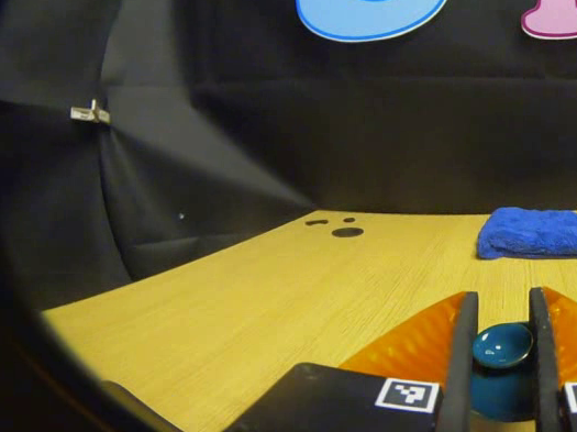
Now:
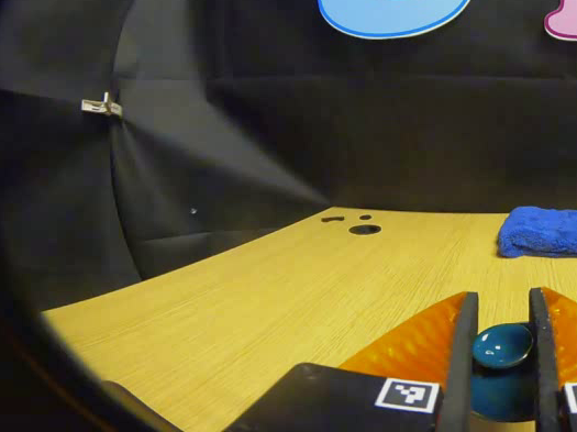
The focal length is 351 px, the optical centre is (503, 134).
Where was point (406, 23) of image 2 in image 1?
[382, 25]
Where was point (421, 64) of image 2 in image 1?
[399, 66]
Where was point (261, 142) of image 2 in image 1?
[245, 147]
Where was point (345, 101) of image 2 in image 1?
[326, 105]
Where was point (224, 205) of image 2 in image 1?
[211, 209]
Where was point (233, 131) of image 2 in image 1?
[218, 136]
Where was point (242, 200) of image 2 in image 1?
[229, 205]
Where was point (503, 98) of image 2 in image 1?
[482, 98]
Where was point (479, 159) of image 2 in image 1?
[460, 161]
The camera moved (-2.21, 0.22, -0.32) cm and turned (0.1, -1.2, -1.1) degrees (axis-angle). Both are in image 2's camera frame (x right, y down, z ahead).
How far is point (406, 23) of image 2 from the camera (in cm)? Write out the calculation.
Same point in image 1: (382, 25)
Lens distortion: too large to triangulate
Depth ≈ 55.5 cm
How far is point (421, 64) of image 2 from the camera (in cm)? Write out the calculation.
Same point in image 1: (399, 66)
Lens distortion: too large to triangulate
Depth ≈ 58.0 cm
